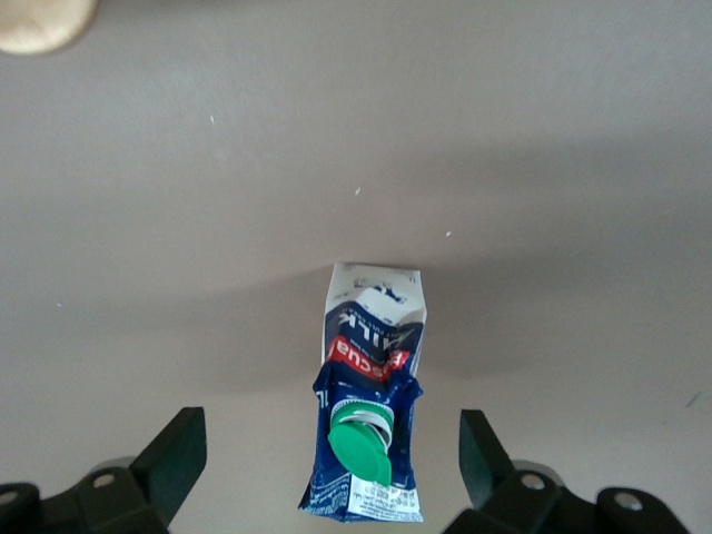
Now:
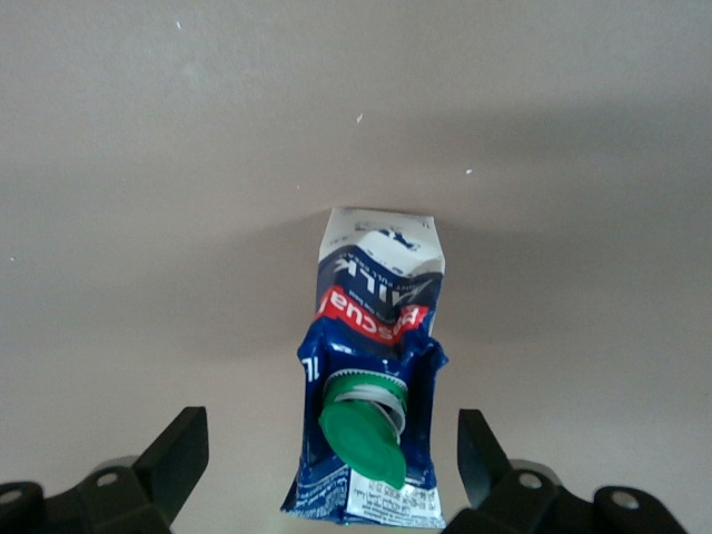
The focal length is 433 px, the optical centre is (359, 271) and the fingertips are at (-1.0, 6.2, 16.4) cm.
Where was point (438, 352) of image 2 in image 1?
[416, 386]
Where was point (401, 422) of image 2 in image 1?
[388, 438]
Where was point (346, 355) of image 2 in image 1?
[348, 388]
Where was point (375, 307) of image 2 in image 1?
[370, 351]
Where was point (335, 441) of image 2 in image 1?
[340, 453]
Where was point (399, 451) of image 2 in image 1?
[387, 460]
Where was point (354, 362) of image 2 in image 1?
[354, 393]
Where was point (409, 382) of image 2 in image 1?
[395, 408]
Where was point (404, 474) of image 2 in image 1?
[390, 478]
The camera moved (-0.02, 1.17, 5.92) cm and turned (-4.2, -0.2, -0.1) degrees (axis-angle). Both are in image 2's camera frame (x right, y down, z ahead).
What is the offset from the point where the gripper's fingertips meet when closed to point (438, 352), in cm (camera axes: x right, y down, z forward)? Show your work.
Match in image 1: (416, 386)
Lens distortion: small
Corrected for the turn = (416, 386) rotated by (4.2, 0.2, 0.1) degrees = (416, 353)
Disparity in x = 416 - 438 = -22 px
Pixels from centre = 416 - 359 = 57 px
Depth = (focal length * move right - pixels from centre * move ahead) / disparity = (433 * (-0.02) - 57 * 5.92) / (-22) = (-8.66 - 337.44) / (-22) = -346.1 / (-22) = 15.7 cm
Right of the camera = (x - centre x) * depth / focal length = (438 - 359) * 15.7 / 433 = 2.9 cm
Down from the camera = (y - centre y) * depth / focal length = (352 - 271) * 15.7 / 433 = 2.9 cm
Offset = (right, down, depth) - fingertips = (2.9, 2.9, 15.7) - (-1.0, 6.2, 16.4) = (3.9, -3.3, -0.7) cm
Between the fingers? no
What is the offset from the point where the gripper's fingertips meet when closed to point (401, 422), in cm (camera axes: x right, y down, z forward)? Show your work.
Match in image 1: (388, 438)
Lens distortion: small
Corrected for the turn = (388, 438) rotated by (4.2, 0.2, 0.1) degrees = (389, 403)
Disparity in y = 403 - 422 = -19 px
Pixels from centre = 403 - 271 = 132 px
Depth = (focal length * move down - pixels from centre * move ahead) / disparity = (433 * 1.17 - 132 * 5.92) / (-19) = (506.61 - 781.44) / (-19) = -274.83 / (-19) = 14.5 cm
Right of the camera = (x - centre x) * depth / focal length = (401 - 359) * 14.5 / 433 = 1.4 cm
Down from the camera = (y - centre y) * depth / focal length = (422 - 271) * 14.5 / 433 = 5.1 cm
Offset = (right, down, depth) - fingertips = (1.4, 5.1, 14.5) - (-1.0, 6.2, 16.4) = (2.4, -1.1, -1.9) cm
Between the fingers? maybe
